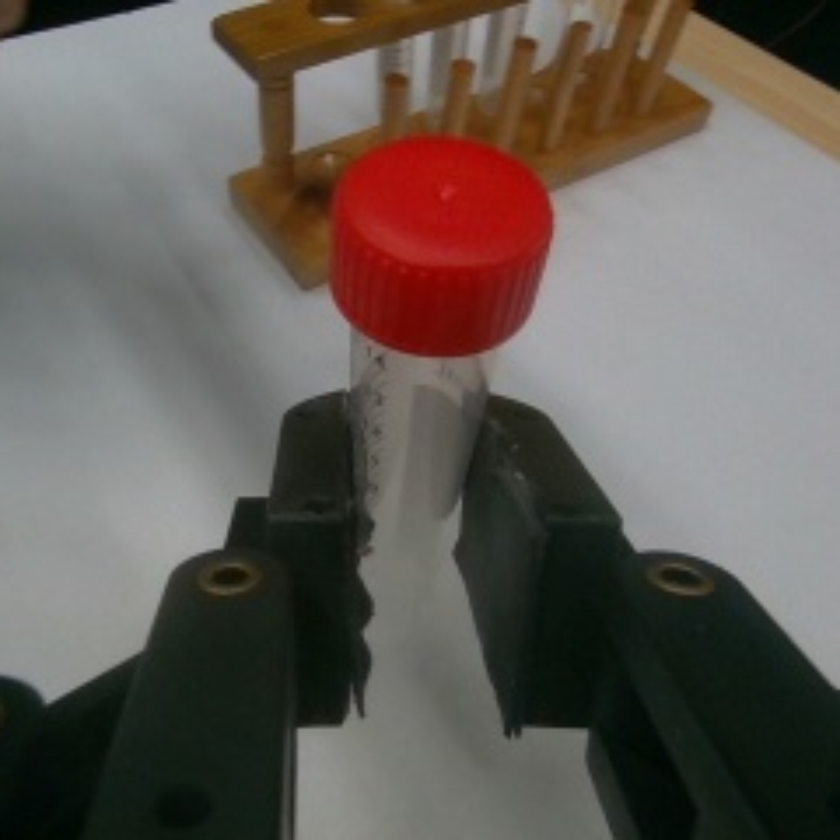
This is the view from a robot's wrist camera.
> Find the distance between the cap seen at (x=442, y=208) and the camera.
About 62 millimetres.
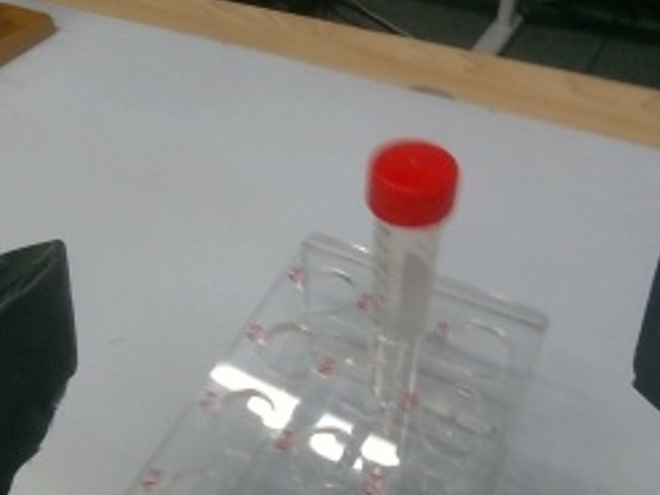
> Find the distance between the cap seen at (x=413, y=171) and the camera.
About 131 millimetres.
